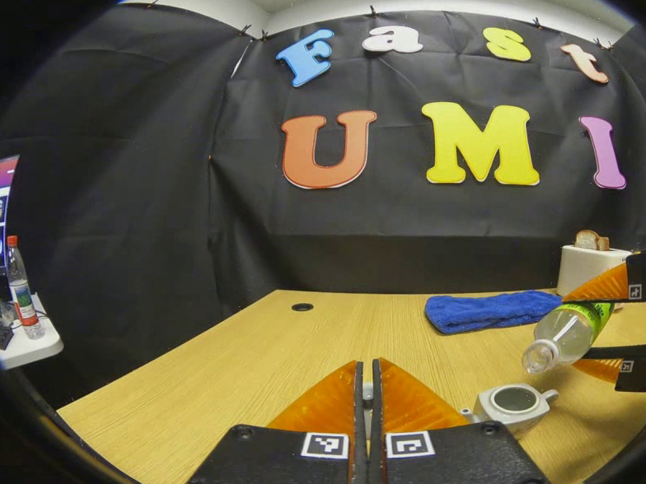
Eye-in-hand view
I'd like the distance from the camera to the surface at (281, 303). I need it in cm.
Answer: Depth: 66.5 cm.
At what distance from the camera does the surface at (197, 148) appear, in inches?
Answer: Estimated at 31.6 in.
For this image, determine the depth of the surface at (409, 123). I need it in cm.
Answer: It's 68.7 cm away.
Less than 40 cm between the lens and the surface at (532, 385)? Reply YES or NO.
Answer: YES
